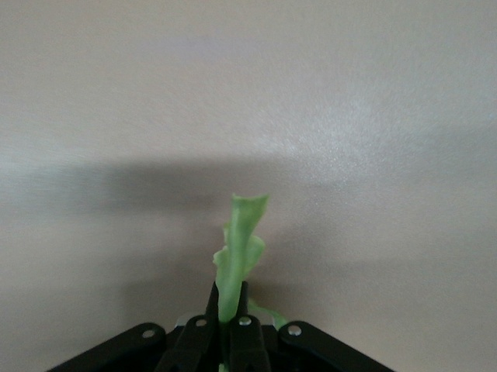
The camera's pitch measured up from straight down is 5 deg.
